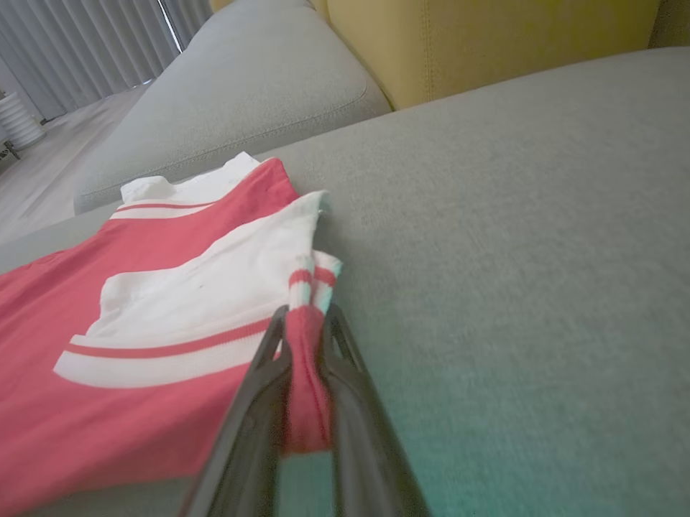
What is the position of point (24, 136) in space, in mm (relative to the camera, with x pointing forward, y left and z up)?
(2596, 2568, 1004)

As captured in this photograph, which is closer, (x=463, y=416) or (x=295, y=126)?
(x=463, y=416)

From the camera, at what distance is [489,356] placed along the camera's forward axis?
146 millimetres

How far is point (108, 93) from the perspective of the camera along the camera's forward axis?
10.582 ft

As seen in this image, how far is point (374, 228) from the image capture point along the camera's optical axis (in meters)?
0.216

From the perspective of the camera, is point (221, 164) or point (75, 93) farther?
point (75, 93)

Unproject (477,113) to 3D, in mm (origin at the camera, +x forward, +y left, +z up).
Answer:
(311, -107, 118)

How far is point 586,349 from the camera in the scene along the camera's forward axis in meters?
0.143

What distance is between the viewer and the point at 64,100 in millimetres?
3185

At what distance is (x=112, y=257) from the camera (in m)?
0.243

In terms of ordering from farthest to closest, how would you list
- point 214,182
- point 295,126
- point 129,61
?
1. point 129,61
2. point 295,126
3. point 214,182

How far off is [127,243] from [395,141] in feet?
0.738

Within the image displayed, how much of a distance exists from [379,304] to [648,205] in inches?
5.63

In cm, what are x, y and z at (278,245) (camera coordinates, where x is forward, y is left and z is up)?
(17.9, 3.4, 0.6)

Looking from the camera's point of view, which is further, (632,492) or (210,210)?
(210,210)

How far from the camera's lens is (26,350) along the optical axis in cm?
19.2

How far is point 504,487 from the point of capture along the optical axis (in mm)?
115

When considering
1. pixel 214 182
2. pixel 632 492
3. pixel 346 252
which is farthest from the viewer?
pixel 214 182

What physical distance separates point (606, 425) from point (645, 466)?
0.015m

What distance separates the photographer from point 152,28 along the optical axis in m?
2.995

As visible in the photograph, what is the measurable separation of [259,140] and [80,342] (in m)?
0.424

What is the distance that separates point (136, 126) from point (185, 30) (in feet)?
10.356

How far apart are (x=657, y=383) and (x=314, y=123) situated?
492mm
